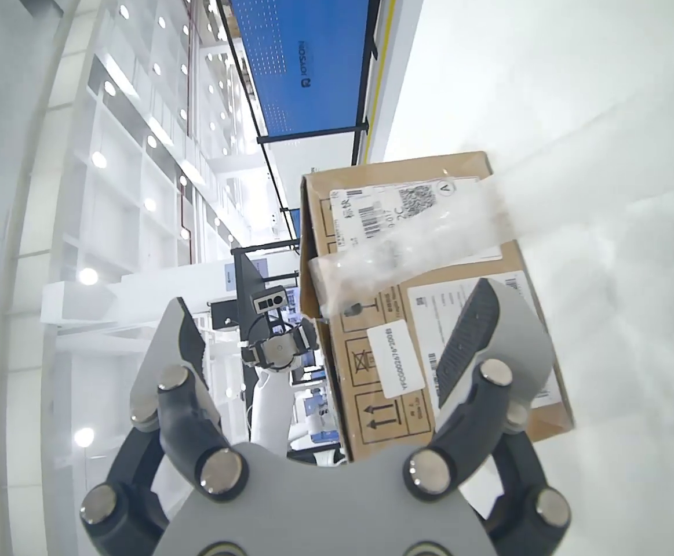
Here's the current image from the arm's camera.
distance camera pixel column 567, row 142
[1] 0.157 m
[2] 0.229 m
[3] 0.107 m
[1] 0.157 m
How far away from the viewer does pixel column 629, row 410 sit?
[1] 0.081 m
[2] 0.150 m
[2] 0.150 m
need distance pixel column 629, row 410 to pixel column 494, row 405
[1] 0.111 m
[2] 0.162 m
[2] 0.162 m
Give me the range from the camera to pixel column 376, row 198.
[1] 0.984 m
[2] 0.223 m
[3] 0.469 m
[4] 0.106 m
[2] 0.223 m
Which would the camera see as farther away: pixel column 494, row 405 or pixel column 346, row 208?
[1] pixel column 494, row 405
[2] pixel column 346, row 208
[2] pixel column 346, row 208
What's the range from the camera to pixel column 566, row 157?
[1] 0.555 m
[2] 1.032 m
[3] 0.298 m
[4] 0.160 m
[4] 0.160 m
